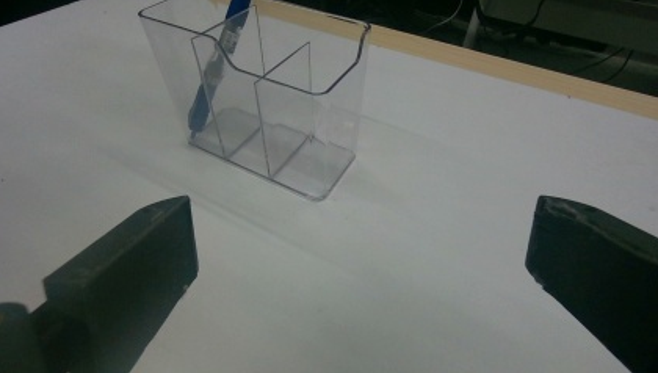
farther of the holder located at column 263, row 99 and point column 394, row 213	point column 394, row 213
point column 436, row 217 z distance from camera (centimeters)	22.9
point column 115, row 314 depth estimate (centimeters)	5.9
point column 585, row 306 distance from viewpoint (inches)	2.8
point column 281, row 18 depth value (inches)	8.8
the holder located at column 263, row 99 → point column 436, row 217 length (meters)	0.134
